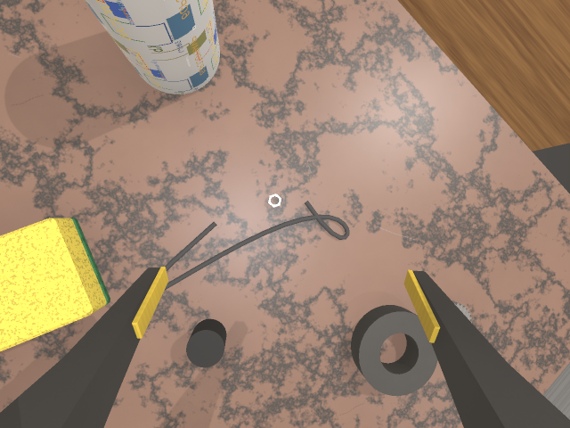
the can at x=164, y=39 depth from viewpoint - 17.1 centimetres
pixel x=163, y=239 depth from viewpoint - 24.7 centimetres
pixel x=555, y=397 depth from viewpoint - 49.3 centimetres
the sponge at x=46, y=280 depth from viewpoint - 20.8 centimetres
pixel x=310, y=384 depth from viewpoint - 26.0 centimetres
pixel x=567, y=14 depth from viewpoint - 42.6 centimetres
